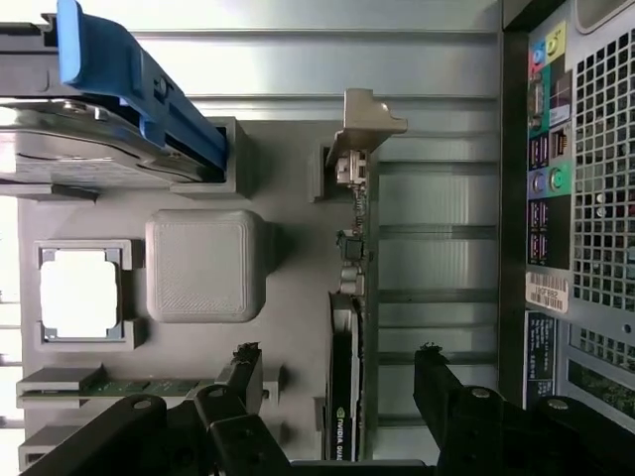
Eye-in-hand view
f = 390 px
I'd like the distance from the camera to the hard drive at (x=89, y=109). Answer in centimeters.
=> 9.0 centimeters
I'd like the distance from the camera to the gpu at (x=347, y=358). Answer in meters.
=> 0.162 meters
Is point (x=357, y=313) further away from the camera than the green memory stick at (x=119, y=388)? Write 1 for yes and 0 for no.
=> 0
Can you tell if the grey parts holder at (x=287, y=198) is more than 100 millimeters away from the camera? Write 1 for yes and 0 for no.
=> 1
